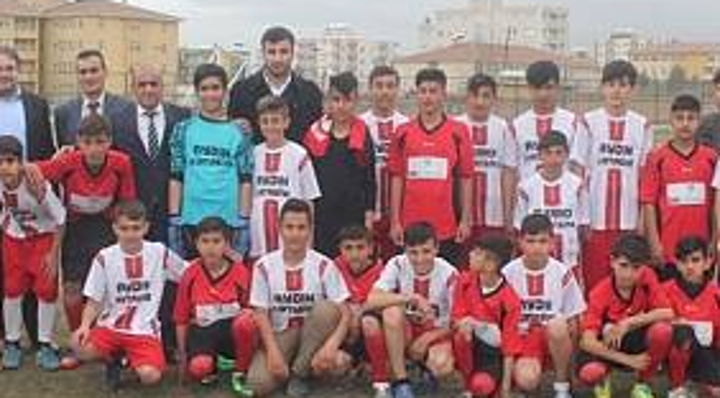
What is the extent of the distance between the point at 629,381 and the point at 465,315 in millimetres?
1026

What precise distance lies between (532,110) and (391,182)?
3.13ft

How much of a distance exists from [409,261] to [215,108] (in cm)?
135

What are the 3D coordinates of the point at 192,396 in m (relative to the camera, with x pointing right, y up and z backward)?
(-0.83, -0.98, -5.85)

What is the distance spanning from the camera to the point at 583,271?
6.80 meters

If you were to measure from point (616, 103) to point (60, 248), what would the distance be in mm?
3194

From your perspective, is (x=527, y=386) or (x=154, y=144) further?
(x=154, y=144)

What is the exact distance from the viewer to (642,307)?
5.96m

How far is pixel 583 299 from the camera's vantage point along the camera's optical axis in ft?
19.5

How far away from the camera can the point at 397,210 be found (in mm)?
6574

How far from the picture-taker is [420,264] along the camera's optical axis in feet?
19.7

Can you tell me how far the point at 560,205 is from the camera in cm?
646

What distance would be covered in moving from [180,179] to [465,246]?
167cm

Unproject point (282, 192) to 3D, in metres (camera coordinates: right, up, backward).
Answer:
(-0.43, 0.04, -6.46)

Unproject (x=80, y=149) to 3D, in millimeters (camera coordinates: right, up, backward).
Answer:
(-1505, 268, -6327)

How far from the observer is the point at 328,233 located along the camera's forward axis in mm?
6655

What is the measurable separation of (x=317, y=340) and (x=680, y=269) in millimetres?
1866

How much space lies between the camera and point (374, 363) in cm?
580

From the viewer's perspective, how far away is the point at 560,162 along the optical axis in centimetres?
639
